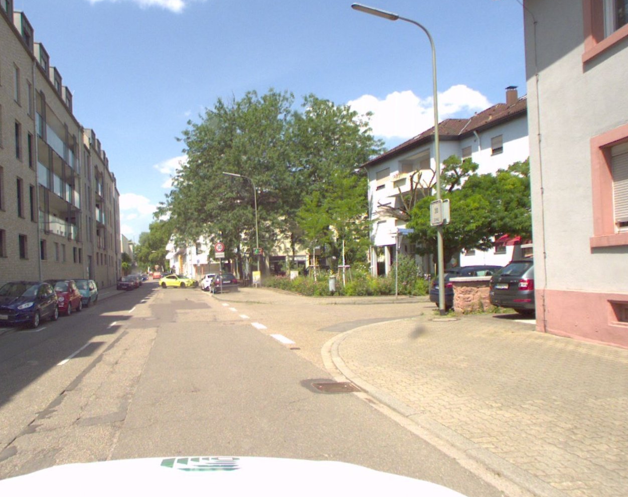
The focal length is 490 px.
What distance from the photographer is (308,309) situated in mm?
18770

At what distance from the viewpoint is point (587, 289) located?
951 centimetres

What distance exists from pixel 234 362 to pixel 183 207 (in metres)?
35.0

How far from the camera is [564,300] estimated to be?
397 inches

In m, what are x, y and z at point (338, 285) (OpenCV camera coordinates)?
(0.85, 1.80, 24.33)

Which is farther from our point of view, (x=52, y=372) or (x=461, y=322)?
(x=461, y=322)

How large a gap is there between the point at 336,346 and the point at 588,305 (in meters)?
4.12

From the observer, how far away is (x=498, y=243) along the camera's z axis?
29.4 metres

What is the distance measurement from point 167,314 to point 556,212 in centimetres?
1264

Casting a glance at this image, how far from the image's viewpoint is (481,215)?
23.3 meters

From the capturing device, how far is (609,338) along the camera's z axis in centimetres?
898

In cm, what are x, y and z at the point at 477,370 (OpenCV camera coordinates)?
(211, 168, 743)

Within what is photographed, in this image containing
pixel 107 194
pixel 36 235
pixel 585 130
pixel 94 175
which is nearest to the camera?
pixel 585 130

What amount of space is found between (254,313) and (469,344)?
9495 mm

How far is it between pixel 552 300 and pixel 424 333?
2382mm

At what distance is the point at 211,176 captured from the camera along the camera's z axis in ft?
153

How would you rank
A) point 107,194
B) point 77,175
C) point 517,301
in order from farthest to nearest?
point 107,194
point 77,175
point 517,301

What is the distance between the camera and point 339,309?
18.2m

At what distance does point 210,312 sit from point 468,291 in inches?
352

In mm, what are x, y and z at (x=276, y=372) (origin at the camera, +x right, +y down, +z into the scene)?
(-620, 1827, 7272)

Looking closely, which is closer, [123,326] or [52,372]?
[52,372]

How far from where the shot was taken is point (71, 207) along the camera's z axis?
35741 mm

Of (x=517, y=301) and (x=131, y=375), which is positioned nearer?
(x=131, y=375)
